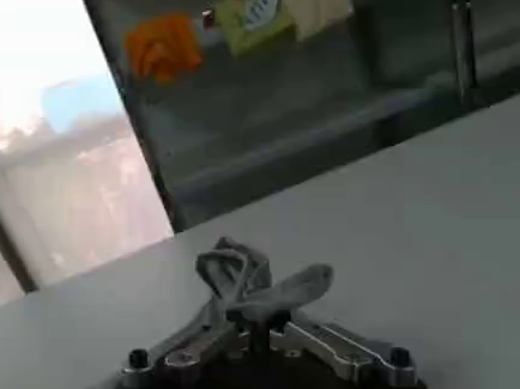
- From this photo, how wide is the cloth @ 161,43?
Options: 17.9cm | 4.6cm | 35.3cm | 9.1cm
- 17.9cm
